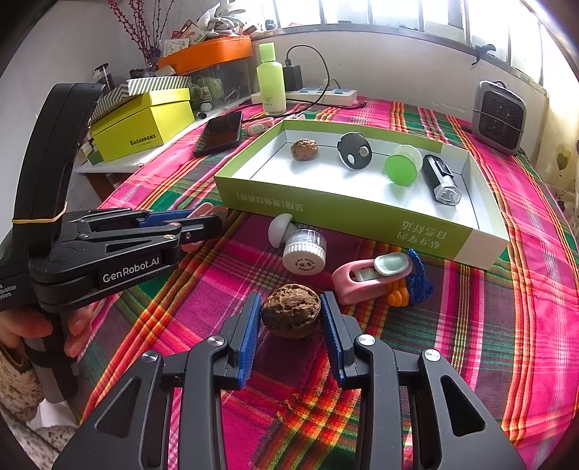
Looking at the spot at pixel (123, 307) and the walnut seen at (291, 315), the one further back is the spot at pixel (123, 307).
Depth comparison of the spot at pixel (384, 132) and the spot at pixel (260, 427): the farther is the spot at pixel (384, 132).
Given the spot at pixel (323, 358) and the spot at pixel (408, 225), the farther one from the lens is the spot at pixel (408, 225).
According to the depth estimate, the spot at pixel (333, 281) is 13.0 cm from the camera.
